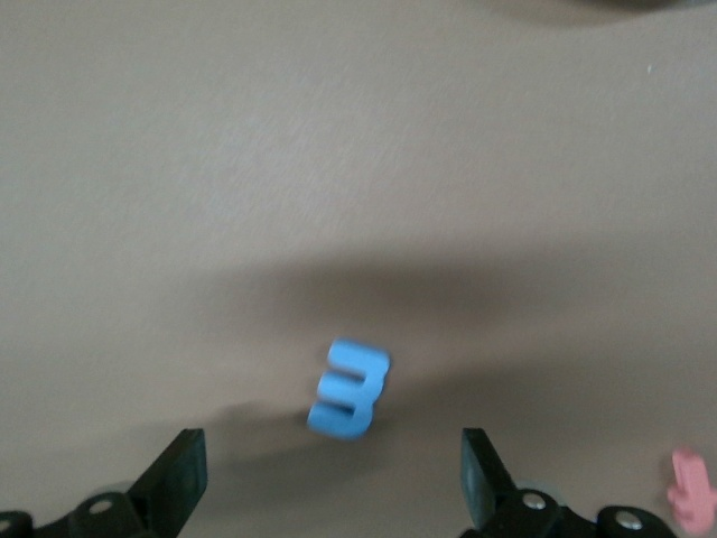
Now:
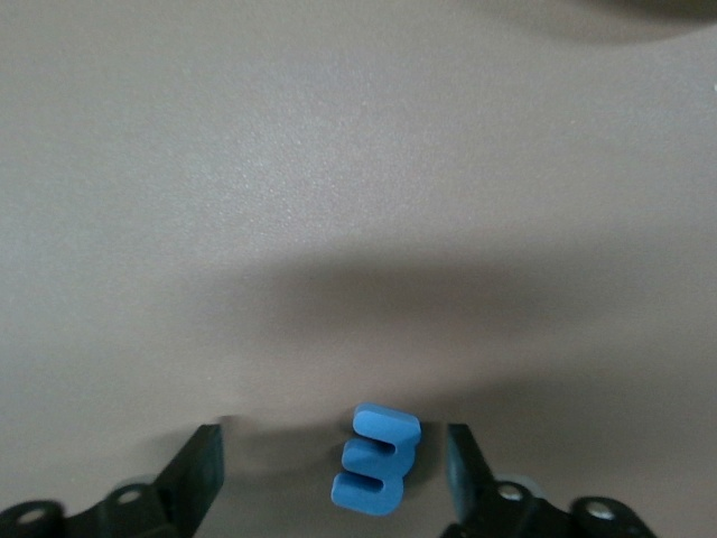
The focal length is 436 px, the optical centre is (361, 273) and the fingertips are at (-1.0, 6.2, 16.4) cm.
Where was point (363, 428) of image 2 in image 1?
[336, 362]
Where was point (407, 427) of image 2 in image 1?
[376, 361]
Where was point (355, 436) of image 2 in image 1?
[329, 370]
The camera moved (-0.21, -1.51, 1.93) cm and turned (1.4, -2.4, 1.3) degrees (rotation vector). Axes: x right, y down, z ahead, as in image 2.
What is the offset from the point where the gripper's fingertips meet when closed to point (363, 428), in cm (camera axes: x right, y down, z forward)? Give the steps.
In image 1: (336, 362)
Lens distortion: small
With the camera's turn undone = (336, 362) rotated by (-1.4, 2.4, -1.3) degrees = (356, 373)
Parallax in y = 373 - 428 = -55 px
Pixels from centre = 373 - 273 = 100 px
Depth = (focal length × move down - pixels from centre × move ahead) / parallax = (436 × (-1.51) - 100 × 1.93) / (-55) = (-658.36 - 193) / (-55) = -851.36 / (-55) = 15.5 cm
Right of the camera = (x - centre x) × depth / focal length = (363 - 361) × 15.5 / 436 = 0.1 cm
Down from the camera = (y - centre y) × depth / focal length = (428 - 273) × 15.5 / 436 = 5.5 cm
Offset = (right, down, depth) - fingertips = (0.1, 5.5, 15.5) - (-1.0, 6.2, 16.4) = (1.1, -0.7, -0.9) cm
Between the fingers? yes
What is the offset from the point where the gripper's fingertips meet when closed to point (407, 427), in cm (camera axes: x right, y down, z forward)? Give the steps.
In image 1: (376, 361)
Lens distortion: small
With the camera's turn undone = (376, 361) rotated by (-1.4, 2.4, -1.3) degrees = (397, 372)
Parallax in y = 372 - 427 = -55 px
Pixels from centre = 372 - 273 = 99 px
Depth = (focal length × move down - pixels from centre × move ahead) / parallax = (436 × (-1.51) - 99 × 1.93) / (-55) = (-658.36 - 191.07) / (-55) = -849.43 / (-55) = 15.4 cm
Right of the camera = (x - centre x) × depth / focal length = (407 - 361) × 15.4 / 436 = 1.6 cm
Down from the camera = (y - centre y) × depth / focal length = (427 - 273) × 15.4 / 436 = 5.4 cm
Offset = (right, down, depth) - fingertips = (1.6, 5.4, 15.4) - (-1.0, 6.2, 16.4) = (2.6, -0.8, -1.0) cm
Between the fingers? maybe
